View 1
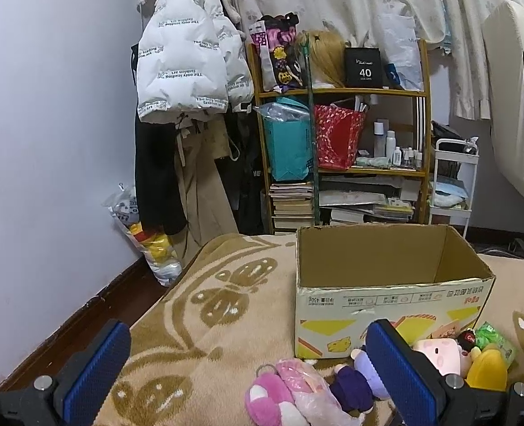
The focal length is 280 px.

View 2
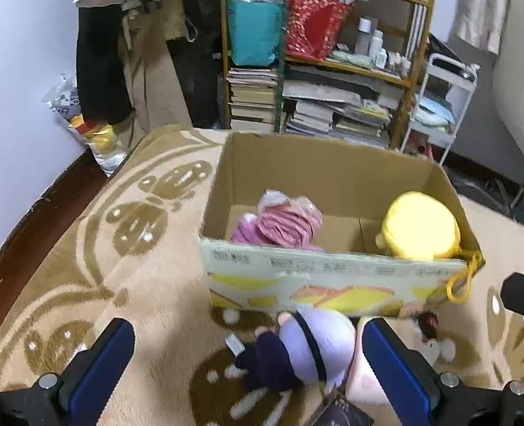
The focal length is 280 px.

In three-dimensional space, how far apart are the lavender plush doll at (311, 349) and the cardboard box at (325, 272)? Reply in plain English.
It's about 0.066 metres.
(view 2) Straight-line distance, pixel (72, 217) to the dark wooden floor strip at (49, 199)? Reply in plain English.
Around 0.136 metres.
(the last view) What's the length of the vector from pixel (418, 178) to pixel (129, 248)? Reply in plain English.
It's about 0.360 metres.
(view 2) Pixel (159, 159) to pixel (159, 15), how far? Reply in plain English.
Just about 0.667 metres.
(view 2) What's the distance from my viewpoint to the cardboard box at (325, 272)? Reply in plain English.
About 0.196 metres.
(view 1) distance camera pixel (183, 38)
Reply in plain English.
I'd say 0.740 metres.
